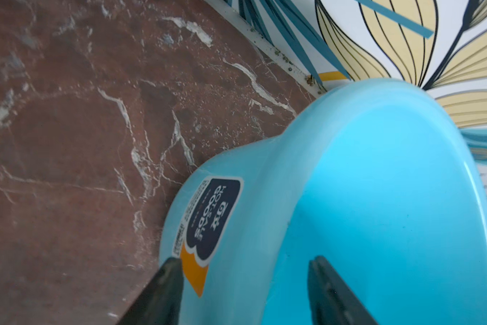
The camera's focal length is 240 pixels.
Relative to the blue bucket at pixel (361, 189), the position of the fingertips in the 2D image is lower.
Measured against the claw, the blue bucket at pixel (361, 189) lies right.
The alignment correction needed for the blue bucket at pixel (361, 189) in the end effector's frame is 4 inches to the right and 2 inches down.
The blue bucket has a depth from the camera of 8 inches.
